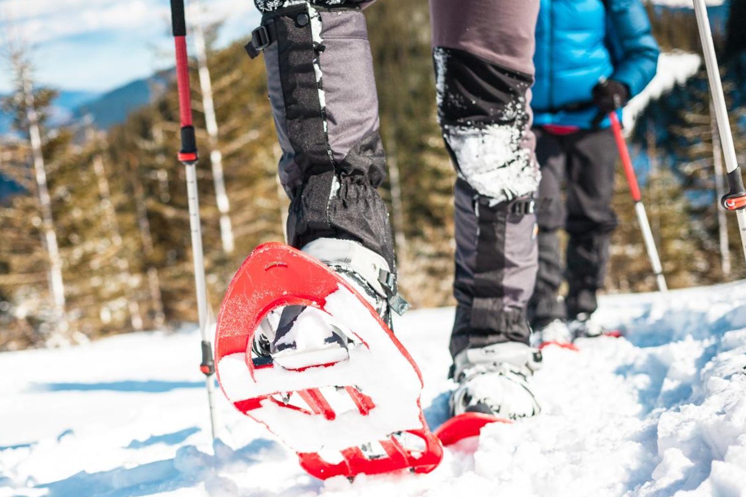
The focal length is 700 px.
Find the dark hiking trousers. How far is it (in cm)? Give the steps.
Position in the image: (573, 217)
Edges: (563, 317), (582, 131)
Span in the image = sqrt((582 - 563)^2 + (317 - 131)^2) = 187 px
Actual span: about 82.9 cm
Depth = focal length * actual span / span in the image = 700 * 82.9 / 187 = 310.3 cm
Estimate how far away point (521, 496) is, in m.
1.263
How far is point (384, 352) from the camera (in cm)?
126.9
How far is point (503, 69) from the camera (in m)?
1.582
